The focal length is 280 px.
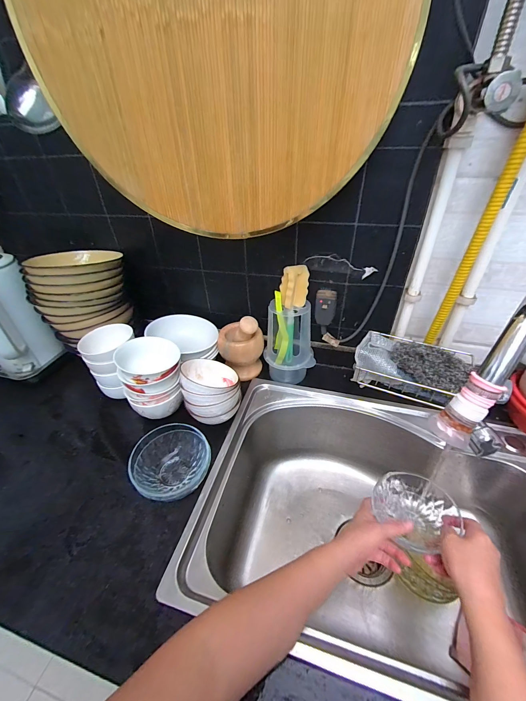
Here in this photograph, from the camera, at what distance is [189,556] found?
0.402m

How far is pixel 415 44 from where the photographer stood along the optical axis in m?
0.325

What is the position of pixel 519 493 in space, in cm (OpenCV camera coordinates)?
(43.5, 24.2, 48.2)

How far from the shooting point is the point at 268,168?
1.318 ft

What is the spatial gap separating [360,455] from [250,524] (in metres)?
0.294

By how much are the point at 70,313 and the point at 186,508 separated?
465 mm

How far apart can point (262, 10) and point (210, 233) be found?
25.2 centimetres

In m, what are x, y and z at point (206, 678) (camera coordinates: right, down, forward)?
(-0.052, 0.298, 0.259)

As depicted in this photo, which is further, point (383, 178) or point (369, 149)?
point (383, 178)

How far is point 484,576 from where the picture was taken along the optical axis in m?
0.329

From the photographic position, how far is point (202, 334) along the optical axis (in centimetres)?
76.8

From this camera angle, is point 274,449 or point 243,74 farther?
point 274,449

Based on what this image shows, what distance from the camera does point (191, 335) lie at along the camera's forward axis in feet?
2.439

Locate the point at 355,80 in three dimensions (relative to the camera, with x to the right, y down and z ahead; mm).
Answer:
(111, -326, 344)

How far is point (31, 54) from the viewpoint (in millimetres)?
343

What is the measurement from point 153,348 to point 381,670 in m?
0.603

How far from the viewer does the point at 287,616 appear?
31.7cm

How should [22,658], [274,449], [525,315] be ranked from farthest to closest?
[22,658]
[274,449]
[525,315]

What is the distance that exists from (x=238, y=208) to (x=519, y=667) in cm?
61.0

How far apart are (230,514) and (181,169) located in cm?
60.6

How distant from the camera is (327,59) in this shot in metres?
0.334

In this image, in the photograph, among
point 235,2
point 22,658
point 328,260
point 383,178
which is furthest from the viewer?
point 22,658

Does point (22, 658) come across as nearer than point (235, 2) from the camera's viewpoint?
No
